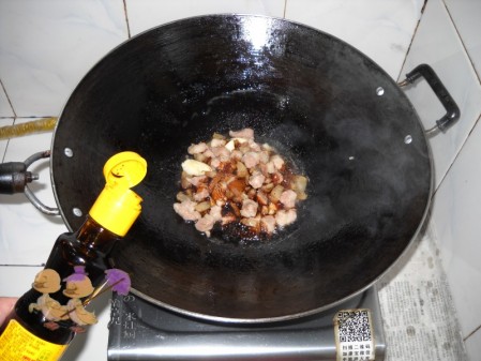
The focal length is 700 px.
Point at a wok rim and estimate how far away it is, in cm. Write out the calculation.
Position in the image: (261, 318)
Endpoints: (69, 96), (412, 244)
Apparent span = √((412 - 69)² + (244 - 96)²) = 374 px
True span ≈ 35.6 cm
Depth = focal length × true span / apparent span = 700 × 35.6 / 374 = 66.6 cm
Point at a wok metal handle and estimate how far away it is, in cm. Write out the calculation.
Position in the image: (439, 94)
Endpoints: (418, 65), (452, 124)
Apparent span = √((452 - 418)² + (124 - 65)²) = 68 px
True span ≈ 7.4 cm
Depth = focal length × true span / apparent span = 700 × 7.4 / 68 = 76.2 cm
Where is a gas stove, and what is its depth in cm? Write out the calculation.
Position in the image: (245, 340)
Endpoints: (108, 337), (382, 333)
Apparent span = √((382 - 108)² + (337 - 333)²) = 274 px
True span ≈ 27.3 cm
Depth = focal length × true span / apparent span = 700 × 27.3 / 274 = 69.7 cm
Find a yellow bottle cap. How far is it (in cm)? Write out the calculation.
Position in the image: (120, 193)
Endpoints: (110, 230), (130, 152)
Apparent span = √((130 - 110)² + (230 - 152)²) = 81 px
True span ≈ 6.5 cm
Depth = focal length × true span / apparent span = 700 × 6.5 / 81 = 56.2 cm
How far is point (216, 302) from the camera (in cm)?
66.1
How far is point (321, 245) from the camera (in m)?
0.735
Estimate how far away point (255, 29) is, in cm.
78.4
